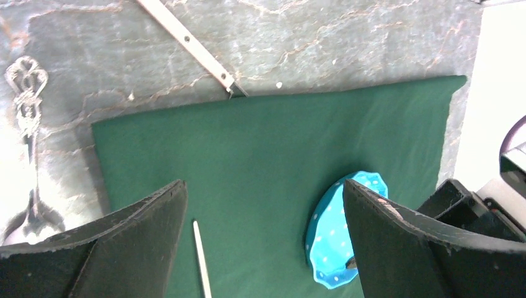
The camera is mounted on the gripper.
Along the camera's viewing axis, the cloth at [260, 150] is 0.302 m out.
Measured left/right from the fingertips, the cloth sits 0.005 m left.
